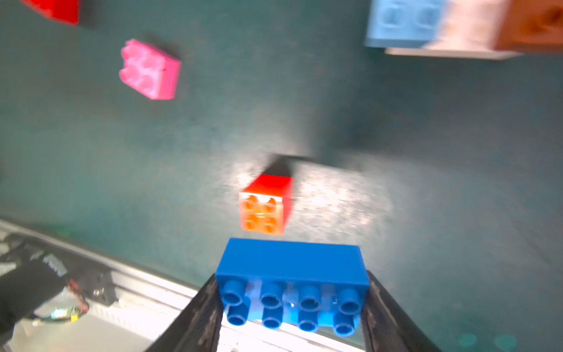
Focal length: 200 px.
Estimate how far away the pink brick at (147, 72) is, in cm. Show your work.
Actual span ≈ 3.9 cm
Opposite edges: (138, 91), (160, 50)
Span in the image = √((160 - 138)² + (91 - 50)²) = 47 px
Depth = focal length · actual span / span in the image = 200 · 3.9 / 47 = 16.6 cm
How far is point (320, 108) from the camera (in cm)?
15.7
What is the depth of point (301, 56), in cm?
15.0
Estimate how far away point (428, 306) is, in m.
0.184
